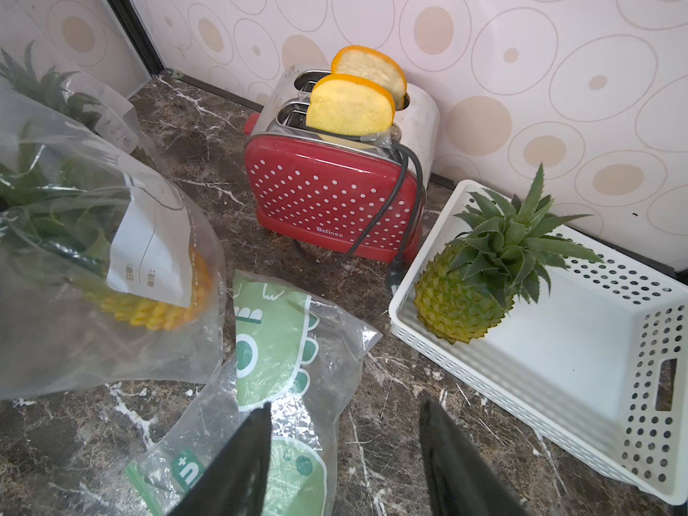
(1) At what distance from the camera does the spot at pixel (428,55) appear? Reply in plain English.
Solution: Looks like 43.9 cm.
(2) At what distance from the camera does the spot at pixel (281,263) appear? Reply in plain English.
Solution: Looks like 48.6 cm.
(3) At what distance from the camera does the spot at pixel (351,205) appear? Reply in plain English.
Solution: Looks like 37.8 cm.
(4) At what distance from the camera does the spot at pixel (628,177) appear? Reply in plain English.
Solution: Looks like 43.6 cm.
